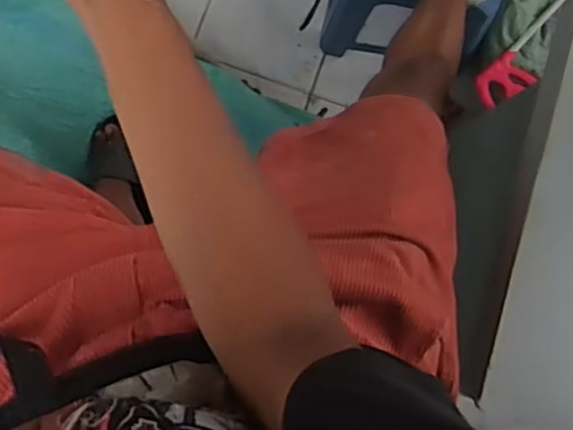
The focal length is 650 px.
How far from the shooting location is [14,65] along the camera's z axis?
110.4 cm

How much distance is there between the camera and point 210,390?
17.28 inches

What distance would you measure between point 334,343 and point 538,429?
1.101 feet

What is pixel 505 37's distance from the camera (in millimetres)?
1287

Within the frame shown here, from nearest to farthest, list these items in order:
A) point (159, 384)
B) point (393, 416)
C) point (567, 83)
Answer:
point (393, 416) < point (159, 384) < point (567, 83)

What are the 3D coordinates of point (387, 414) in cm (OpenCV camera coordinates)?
(4.5, 8.6, 29.6)

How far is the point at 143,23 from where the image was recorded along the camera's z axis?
1.200 feet

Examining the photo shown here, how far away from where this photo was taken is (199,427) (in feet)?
1.27

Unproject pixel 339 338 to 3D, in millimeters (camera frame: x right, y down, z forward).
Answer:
(32, 71, 396)

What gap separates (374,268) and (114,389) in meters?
0.20

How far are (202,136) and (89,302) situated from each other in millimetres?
186

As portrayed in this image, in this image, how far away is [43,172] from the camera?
0.63 m

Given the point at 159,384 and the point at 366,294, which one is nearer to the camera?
the point at 159,384

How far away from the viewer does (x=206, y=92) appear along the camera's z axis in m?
0.39

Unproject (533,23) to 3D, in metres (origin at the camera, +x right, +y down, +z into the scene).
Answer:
(0.505, -0.388, 1.242)

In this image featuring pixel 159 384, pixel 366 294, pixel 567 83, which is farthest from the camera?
pixel 567 83

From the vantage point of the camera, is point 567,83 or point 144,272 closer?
point 144,272

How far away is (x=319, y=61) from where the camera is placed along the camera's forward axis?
5.013ft

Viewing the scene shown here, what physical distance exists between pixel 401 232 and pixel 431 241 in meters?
0.03

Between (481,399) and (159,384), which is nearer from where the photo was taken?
(159,384)

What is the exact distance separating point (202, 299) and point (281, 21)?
47.39 inches

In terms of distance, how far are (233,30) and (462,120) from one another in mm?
581

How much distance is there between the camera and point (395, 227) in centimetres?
58.9
